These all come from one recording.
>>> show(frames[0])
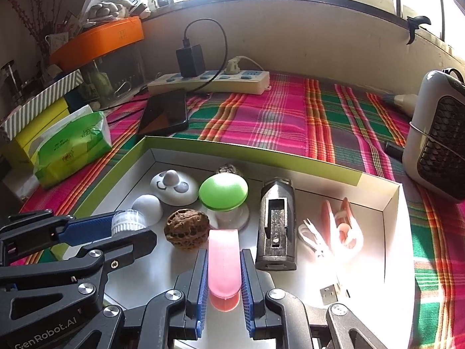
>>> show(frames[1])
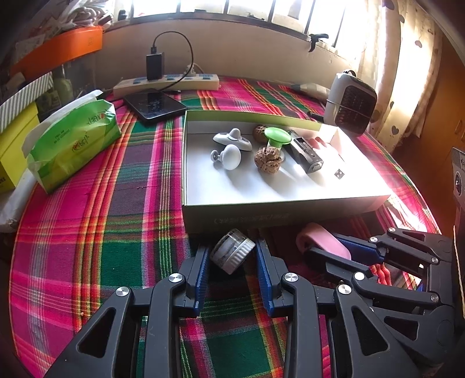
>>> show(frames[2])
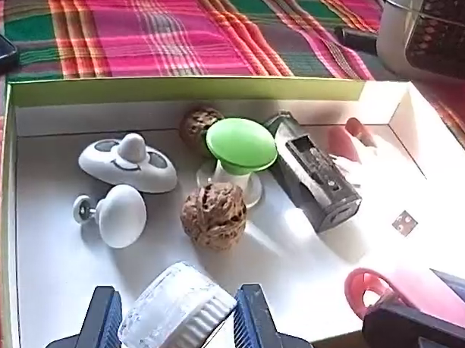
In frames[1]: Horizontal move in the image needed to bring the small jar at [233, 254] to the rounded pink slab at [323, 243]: right.
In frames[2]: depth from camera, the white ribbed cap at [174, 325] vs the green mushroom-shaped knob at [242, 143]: closer
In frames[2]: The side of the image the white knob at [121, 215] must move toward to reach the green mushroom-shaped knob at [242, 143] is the right.
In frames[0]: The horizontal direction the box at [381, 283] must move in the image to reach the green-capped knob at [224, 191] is left.
